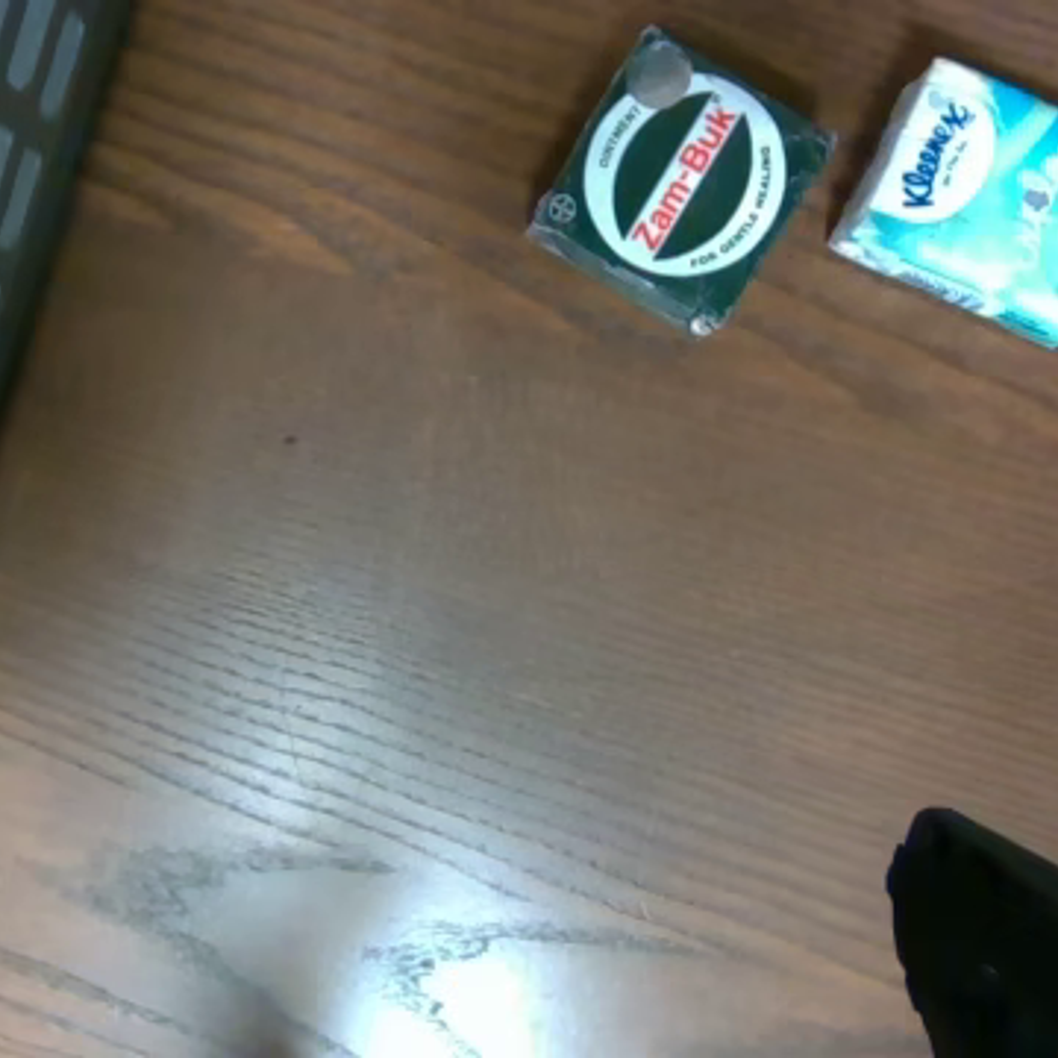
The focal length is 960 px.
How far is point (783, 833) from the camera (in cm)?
30.8
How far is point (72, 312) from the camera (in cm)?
30.4
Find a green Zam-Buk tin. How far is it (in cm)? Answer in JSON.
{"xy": [695, 163], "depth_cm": 26.3}
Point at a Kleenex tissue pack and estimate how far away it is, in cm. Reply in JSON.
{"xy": [1009, 201], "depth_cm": 25.8}
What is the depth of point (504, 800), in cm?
31.2
